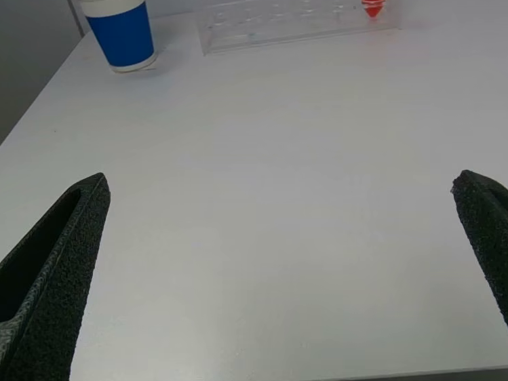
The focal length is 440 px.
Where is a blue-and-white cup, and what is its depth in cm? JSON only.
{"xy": [116, 10], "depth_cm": 49.3}
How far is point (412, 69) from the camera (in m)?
0.443
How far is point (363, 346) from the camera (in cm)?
23.2
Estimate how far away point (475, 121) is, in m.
0.365
